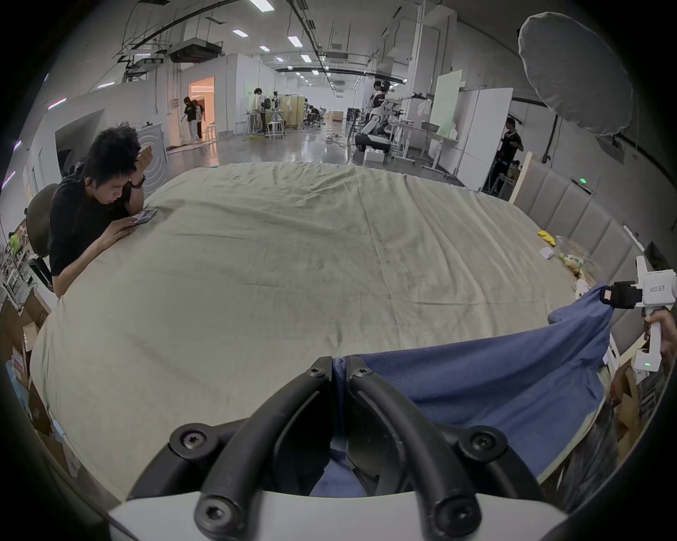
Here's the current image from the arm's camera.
the spot at (298, 168) distance from viewpoint:
75 cm
far object the spot at (490, 254) vs the spot at (467, 141):
the spot at (467, 141)
camera proximity the spot at (222, 407) vs the spot at (444, 417):
the spot at (444, 417)
deeper of the spot at (443, 235) and the spot at (372, 422):
the spot at (443, 235)
line length the spot at (467, 141) to the spot at (443, 235):
338 cm
